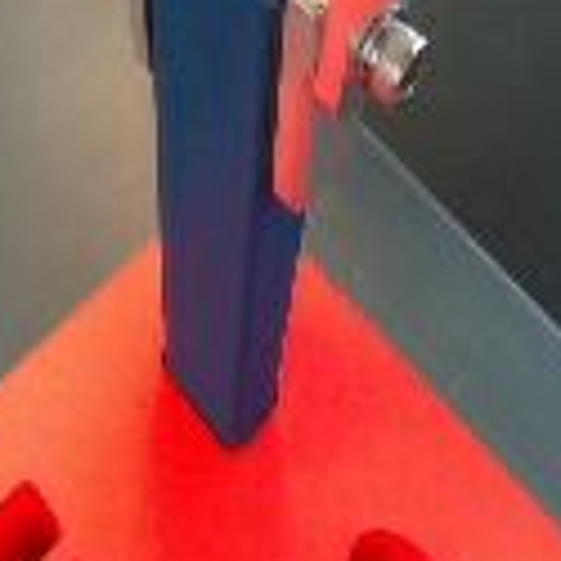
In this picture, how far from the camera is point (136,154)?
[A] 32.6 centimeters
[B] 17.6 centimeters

A

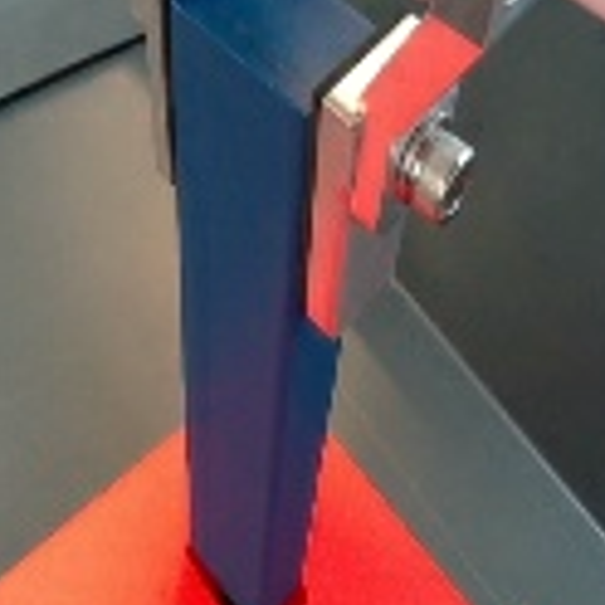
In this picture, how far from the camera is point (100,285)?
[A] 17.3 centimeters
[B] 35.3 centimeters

B

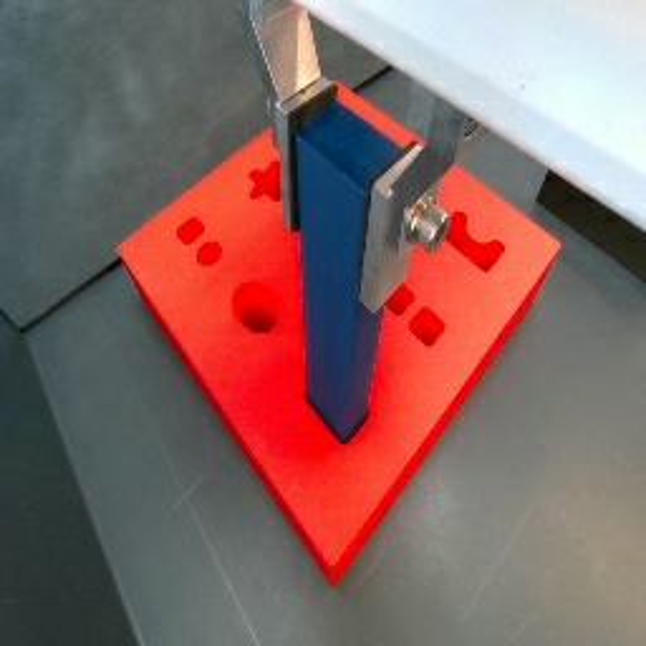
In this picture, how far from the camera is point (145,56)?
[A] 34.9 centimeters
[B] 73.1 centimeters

A

